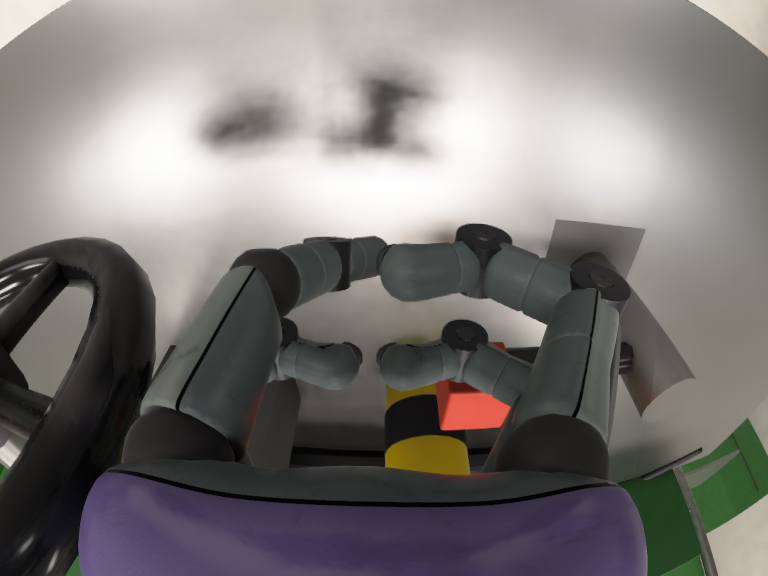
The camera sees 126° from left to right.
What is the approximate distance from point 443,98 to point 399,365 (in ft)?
0.556

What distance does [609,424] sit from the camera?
0.051 meters

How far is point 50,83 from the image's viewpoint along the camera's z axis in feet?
0.516

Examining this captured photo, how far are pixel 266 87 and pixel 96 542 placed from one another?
0.231m

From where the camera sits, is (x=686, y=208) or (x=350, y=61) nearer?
(x=350, y=61)

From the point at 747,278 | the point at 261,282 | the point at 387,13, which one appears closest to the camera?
the point at 261,282

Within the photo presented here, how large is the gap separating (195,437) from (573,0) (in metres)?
0.271

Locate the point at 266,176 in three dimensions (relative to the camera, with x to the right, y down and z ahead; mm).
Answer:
(-81, -77, 224)

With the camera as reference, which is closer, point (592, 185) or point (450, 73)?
point (450, 73)

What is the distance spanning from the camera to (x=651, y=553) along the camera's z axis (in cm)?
46.5

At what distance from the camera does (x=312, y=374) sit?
10.6cm

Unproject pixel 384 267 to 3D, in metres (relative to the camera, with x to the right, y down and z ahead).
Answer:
(0.000, -0.005, 0.087)

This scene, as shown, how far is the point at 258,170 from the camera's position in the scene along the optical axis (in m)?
0.221

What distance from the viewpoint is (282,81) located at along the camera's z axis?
0.186m

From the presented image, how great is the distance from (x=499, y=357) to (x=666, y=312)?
1.109 feet

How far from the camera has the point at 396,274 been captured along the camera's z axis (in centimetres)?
8.5

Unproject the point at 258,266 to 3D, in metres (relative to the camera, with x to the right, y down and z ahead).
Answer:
(-0.029, -0.005, 0.077)

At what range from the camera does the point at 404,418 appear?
0.273m

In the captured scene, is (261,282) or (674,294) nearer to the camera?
(261,282)

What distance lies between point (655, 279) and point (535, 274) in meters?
0.300

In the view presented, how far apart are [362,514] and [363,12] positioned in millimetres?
226

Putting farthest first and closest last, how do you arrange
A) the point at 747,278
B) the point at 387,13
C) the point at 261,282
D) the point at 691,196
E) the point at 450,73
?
1. the point at 747,278
2. the point at 691,196
3. the point at 450,73
4. the point at 387,13
5. the point at 261,282

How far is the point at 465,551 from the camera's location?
0.084 feet
